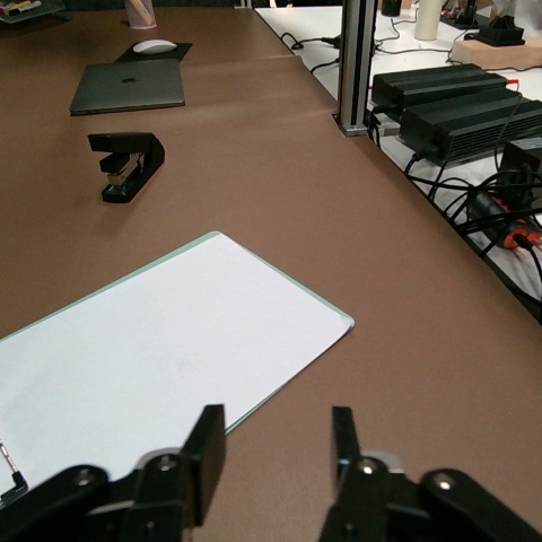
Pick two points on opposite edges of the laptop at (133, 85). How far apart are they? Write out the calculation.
Physical size ≈ 21.0 cm
Edge pixels: (77, 90), (181, 81)
Size in pixels = √((181 - 77)² + (90 - 81)²) = 104 px
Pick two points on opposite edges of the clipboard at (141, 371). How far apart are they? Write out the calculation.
Physical size ≈ 28.2 cm
Edge pixels: (4, 442), (305, 287)
Size in pixels = √((305 - 4)² + (442 - 287)²) = 339 px
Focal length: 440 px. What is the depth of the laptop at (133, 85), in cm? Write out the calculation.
Depth = focal length × physical size / size in pixels = 440 × 21.0 / 104 = 88.8 cm
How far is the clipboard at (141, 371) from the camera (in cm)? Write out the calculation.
Depth = focal length × physical size / size in pixels = 440 × 28.2 / 339 = 36.6 cm
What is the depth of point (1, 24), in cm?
139.0
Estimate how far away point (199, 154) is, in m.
0.69
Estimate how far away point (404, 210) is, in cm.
57.6
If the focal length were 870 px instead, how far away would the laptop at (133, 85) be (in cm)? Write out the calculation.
Depth = focal length × physical size / size in pixels = 870 × 21.0 / 104 = 175.7 cm
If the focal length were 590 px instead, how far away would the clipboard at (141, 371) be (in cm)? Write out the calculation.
Depth = focal length × physical size / size in pixels = 590 × 28.2 / 339 = 49.1 cm
